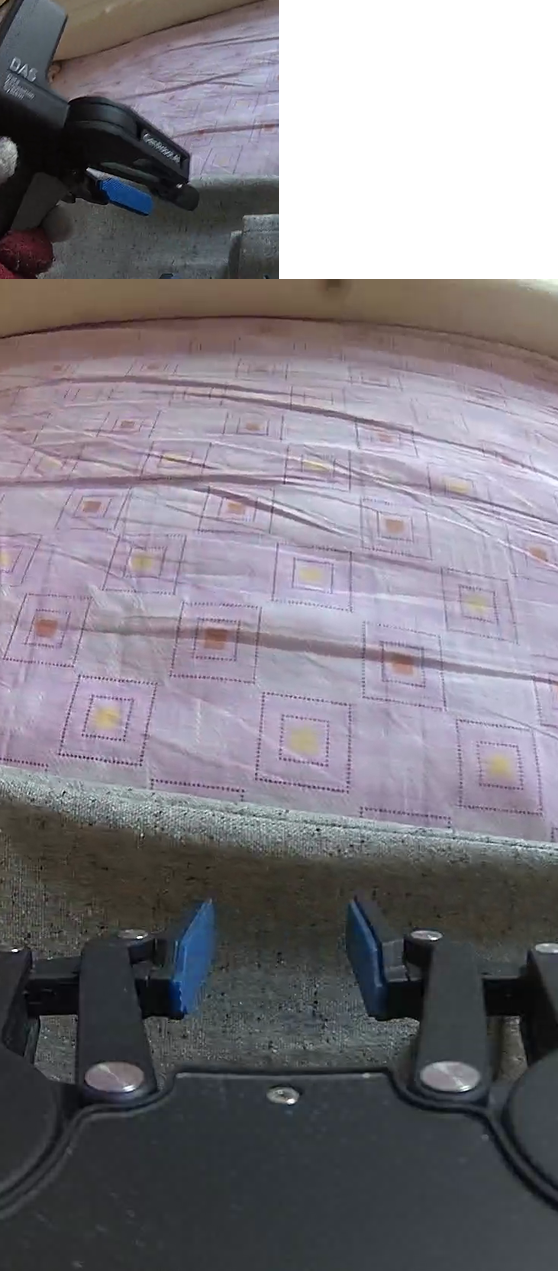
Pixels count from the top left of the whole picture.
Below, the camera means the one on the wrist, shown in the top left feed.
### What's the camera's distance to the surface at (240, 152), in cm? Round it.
35

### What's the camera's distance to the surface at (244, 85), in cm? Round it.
43

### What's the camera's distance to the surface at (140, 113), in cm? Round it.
53

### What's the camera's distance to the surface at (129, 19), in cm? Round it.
78

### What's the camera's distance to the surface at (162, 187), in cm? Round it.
22

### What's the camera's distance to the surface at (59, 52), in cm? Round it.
94

